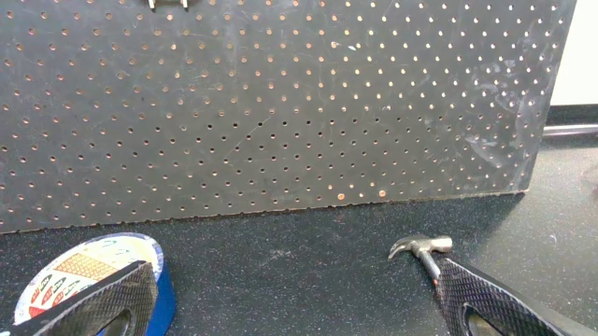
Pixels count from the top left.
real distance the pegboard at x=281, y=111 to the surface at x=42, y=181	252 mm.
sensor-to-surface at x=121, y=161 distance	311 mm.
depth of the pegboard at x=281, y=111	316 mm.
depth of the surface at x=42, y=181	306 mm.
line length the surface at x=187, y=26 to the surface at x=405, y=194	299 mm.
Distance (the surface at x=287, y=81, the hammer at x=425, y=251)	214 mm.
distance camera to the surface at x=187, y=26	277 mm.
